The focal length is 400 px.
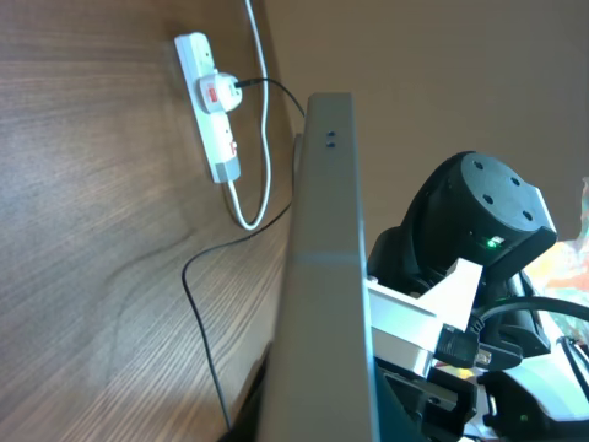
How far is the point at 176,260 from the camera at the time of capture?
492mm

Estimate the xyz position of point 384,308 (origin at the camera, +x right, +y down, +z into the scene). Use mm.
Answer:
(34, 33, 145)

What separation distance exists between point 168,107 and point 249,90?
0.27 meters

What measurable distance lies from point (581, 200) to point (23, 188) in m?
1.04

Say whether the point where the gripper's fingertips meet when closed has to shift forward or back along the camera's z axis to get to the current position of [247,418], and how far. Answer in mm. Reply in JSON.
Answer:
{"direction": "back", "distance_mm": 28}

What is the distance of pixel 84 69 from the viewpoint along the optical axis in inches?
15.35

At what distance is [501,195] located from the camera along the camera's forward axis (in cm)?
20.2

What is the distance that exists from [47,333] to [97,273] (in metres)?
0.07

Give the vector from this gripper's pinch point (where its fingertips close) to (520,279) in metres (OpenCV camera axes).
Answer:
(0.158, 0.009, 0.181)

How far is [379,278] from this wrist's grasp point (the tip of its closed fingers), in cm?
15.8

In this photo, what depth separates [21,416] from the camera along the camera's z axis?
0.30 metres

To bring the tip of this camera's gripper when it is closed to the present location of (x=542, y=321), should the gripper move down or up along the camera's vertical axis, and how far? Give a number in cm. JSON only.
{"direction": "down", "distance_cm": 4.6}

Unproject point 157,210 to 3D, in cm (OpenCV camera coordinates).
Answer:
(-15.5, -1.2, 47.0)

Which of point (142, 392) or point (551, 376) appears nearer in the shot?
point (551, 376)

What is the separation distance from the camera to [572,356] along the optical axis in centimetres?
32.4

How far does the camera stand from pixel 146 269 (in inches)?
17.41

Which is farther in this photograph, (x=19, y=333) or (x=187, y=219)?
(x=187, y=219)

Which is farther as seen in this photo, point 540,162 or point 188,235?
point 540,162

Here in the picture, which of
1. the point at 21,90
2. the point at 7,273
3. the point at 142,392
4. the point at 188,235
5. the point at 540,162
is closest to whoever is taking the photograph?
the point at 7,273

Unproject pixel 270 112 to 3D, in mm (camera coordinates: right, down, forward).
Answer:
(-48, -228, 844)

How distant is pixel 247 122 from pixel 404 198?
442mm

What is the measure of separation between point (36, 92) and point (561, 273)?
2846 millimetres

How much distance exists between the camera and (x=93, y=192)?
1.264 feet

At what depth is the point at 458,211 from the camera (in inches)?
7.91

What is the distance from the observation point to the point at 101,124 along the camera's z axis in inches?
15.83

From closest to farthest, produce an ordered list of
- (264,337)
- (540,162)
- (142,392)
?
1. (142,392)
2. (264,337)
3. (540,162)

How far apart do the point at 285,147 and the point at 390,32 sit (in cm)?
33.5
